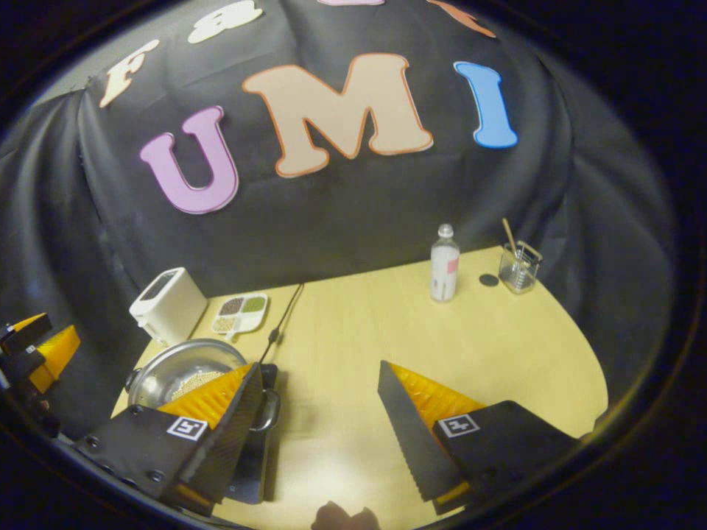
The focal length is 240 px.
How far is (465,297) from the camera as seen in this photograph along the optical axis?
54.1 centimetres

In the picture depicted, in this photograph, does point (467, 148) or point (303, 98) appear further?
point (467, 148)

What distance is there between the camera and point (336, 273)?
68.1cm

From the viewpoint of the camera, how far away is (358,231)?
608mm

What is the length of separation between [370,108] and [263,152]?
267 mm

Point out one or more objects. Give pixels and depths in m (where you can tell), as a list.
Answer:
- black cord (283, 320)
- dark induction cooktop (252, 471)
- small glass holder (519, 266)
- pale wooden worktop (408, 346): 0.450 m
- clear bottle (445, 263)

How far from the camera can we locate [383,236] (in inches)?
24.63

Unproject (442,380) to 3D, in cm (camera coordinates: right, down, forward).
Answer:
(17.2, 23.5, 36.4)

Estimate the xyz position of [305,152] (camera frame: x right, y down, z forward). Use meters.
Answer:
(-0.097, -0.287, 0.466)

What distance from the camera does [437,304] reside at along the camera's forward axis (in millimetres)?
539

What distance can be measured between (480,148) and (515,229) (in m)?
0.333

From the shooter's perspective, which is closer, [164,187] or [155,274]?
[164,187]

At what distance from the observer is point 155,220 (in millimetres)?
496

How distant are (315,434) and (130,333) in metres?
0.714

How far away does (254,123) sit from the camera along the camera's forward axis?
16.08 inches

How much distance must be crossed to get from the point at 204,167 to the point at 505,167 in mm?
792

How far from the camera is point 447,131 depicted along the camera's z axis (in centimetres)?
45.5

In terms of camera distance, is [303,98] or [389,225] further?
[389,225]
